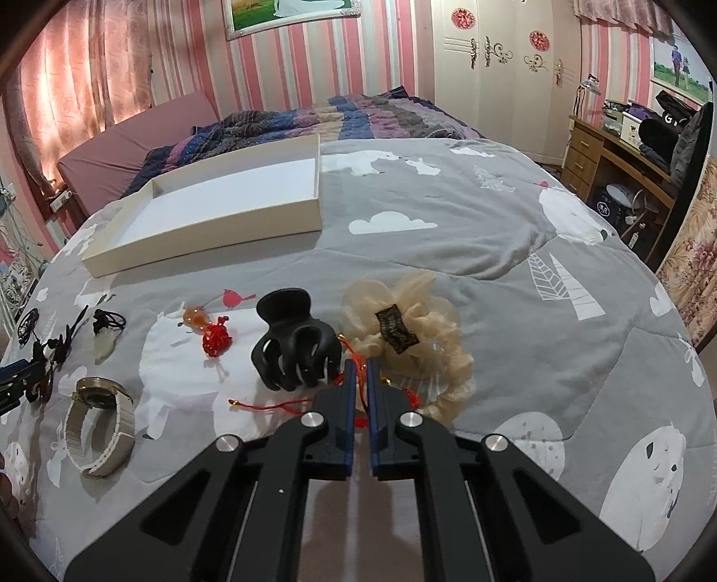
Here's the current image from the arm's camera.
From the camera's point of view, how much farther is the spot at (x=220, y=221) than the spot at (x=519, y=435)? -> It's 10.8 cm farther away.
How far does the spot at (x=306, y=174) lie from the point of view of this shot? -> Approximately 34.8 cm.
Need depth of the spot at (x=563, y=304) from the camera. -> That's 17.7 cm.
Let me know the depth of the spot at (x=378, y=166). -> 34.8 cm from the camera.
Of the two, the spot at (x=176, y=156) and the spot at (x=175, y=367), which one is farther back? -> The spot at (x=176, y=156) is farther.
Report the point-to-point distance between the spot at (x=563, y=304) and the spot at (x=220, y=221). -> approx 30.5 cm
